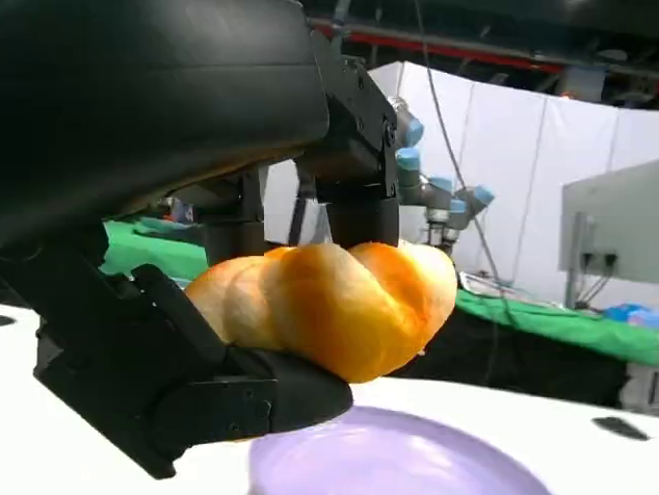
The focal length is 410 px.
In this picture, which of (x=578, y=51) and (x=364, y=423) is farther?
(x=578, y=51)

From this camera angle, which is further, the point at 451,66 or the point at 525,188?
the point at 451,66

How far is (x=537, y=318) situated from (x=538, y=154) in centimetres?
154.4

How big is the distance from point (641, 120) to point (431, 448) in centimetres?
241.1

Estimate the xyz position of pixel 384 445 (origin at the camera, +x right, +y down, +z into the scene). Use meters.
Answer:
(0.044, 0.159, 0.325)

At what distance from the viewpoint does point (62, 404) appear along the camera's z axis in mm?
329

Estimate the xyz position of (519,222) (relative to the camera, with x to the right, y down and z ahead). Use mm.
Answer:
(986, -133, 2109)

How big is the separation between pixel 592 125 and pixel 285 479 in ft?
7.84

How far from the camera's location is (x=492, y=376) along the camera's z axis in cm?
81.3

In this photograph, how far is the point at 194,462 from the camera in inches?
10.95

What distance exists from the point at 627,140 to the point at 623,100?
207.2 cm

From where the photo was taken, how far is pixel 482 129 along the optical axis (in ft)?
6.75

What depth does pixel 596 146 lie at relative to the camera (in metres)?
2.06

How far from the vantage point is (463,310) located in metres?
0.82

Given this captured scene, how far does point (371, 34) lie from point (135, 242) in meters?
3.00

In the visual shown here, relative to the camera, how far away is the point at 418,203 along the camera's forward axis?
128.3cm

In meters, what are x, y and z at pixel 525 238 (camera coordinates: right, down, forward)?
(1.020, -0.046, 2.110)

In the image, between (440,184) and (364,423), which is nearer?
(364,423)

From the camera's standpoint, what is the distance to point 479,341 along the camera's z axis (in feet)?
2.68

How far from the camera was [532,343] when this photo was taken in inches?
31.93

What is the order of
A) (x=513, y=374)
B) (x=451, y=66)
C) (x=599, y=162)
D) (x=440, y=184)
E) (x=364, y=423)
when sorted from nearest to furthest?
(x=364, y=423) < (x=513, y=374) < (x=440, y=184) < (x=599, y=162) < (x=451, y=66)

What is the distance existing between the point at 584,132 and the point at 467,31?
5.507 feet

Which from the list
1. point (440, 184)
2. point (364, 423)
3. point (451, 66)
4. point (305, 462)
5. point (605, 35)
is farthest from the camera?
point (451, 66)
